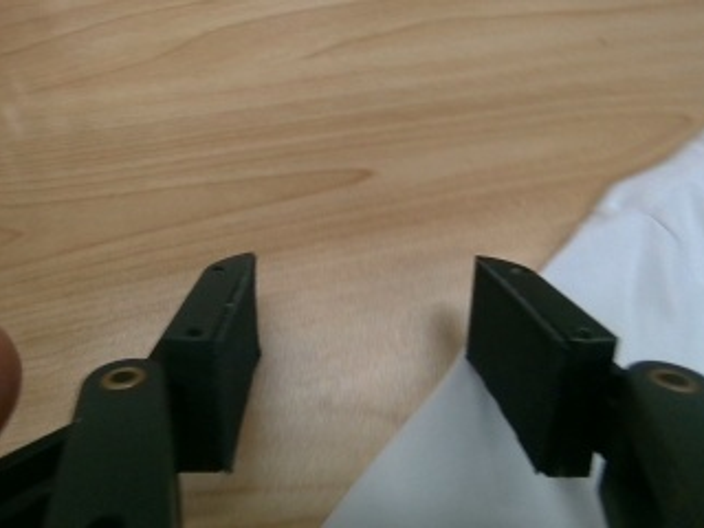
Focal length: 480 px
The vector from the surface at column 555, row 269 to the surface at column 64, row 260 has a length of 122 mm.
From the viewpoint of this photo, the surface at column 104, row 375 is 64 mm away.
Of the surface at column 353, row 361 and the surface at column 45, row 454, the one farther from the camera is the surface at column 353, row 361.
In camera coordinates, the surface at column 394, row 95 has a depth of 145 mm.
From the viewpoint of this photo, the surface at column 64, row 260 is 114 mm away.
The surface at column 555, row 269 is at a depth of 123 mm.
